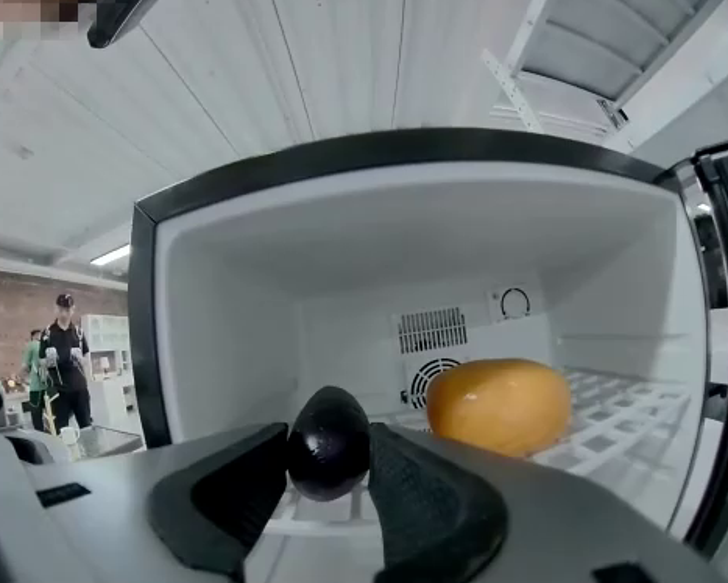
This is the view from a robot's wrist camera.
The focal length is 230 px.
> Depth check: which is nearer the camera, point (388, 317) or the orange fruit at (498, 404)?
orange fruit at (498, 404)
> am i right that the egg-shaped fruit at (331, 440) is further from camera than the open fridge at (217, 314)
no
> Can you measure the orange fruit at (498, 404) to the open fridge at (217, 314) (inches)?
6
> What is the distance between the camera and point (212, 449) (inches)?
2
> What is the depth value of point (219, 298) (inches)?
5
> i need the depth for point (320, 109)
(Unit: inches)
64
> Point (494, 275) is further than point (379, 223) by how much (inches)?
7
